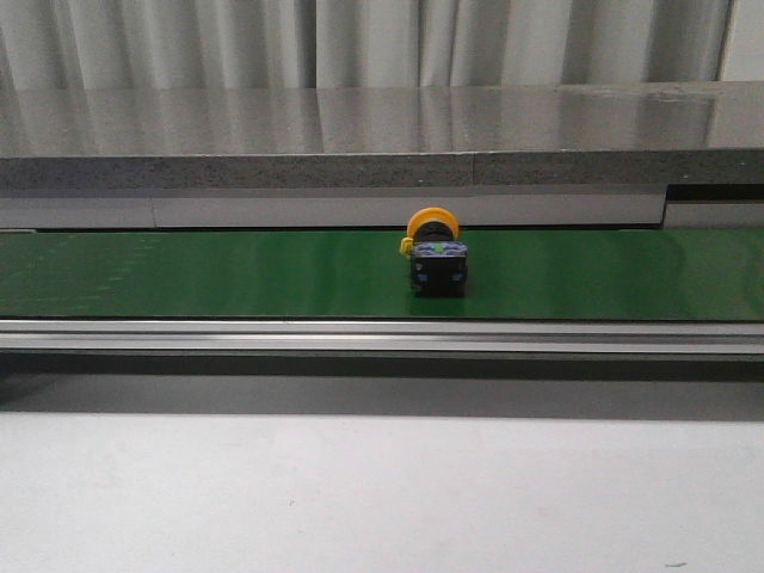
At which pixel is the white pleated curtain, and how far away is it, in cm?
(47, 45), 126.1 cm
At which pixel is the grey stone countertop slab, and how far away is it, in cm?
(122, 139), 131.5 cm
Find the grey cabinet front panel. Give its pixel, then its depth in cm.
(738, 207), 67.1 cm
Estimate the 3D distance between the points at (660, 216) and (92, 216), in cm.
67.1
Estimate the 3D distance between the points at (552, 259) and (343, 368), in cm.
17.2
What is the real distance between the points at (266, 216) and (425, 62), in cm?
67.5
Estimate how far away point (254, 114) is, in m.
1.27
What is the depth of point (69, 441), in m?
0.36
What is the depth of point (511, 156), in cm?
63.9
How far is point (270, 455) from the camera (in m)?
0.35
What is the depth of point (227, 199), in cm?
68.9
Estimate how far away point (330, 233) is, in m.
0.48
